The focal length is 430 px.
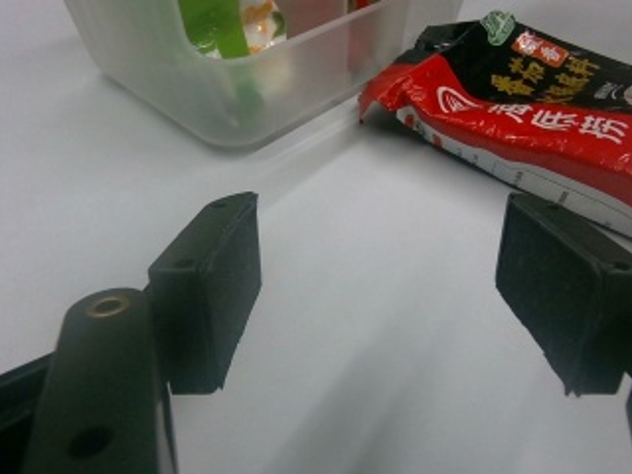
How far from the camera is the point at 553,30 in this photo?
35.0 cm

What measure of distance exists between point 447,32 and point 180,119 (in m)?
0.17

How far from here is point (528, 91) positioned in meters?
0.23

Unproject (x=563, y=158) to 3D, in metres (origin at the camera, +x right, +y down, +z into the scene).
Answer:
(0.106, -0.033, 0.174)

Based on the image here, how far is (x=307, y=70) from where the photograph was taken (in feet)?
0.69

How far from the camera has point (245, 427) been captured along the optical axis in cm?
12.9

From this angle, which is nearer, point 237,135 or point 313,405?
point 313,405

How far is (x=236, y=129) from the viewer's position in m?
0.20

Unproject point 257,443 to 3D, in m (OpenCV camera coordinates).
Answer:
(-0.017, 0.060, 0.126)

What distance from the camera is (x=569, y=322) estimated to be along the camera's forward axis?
7.4 cm

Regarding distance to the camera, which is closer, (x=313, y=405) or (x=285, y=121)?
(x=313, y=405)

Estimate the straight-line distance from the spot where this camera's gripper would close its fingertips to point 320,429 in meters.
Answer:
0.07

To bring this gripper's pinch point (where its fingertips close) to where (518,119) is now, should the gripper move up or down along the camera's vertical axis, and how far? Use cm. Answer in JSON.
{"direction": "up", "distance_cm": 5.0}

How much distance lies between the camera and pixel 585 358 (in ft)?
0.23

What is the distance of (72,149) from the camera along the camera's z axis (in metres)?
0.22

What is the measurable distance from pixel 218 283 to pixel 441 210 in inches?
5.44

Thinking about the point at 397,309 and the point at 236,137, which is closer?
the point at 397,309

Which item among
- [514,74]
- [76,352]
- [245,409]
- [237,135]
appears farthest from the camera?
[514,74]

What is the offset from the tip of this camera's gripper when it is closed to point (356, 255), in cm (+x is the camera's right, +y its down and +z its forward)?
(0.3, 1.2, 6.8)

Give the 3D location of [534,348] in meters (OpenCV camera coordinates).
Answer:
(0.078, 0.040, 0.146)

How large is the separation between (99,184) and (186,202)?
4.2 cm

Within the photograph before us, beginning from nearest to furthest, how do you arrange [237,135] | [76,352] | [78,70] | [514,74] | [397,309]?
1. [76,352]
2. [397,309]
3. [237,135]
4. [514,74]
5. [78,70]

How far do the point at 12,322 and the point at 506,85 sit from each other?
0.26m

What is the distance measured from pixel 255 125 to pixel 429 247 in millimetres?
99

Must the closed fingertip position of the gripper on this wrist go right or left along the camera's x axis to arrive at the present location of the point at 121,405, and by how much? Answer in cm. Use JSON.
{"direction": "left", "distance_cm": 3.8}

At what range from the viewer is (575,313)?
0.07 meters

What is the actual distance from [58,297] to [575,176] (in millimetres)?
208
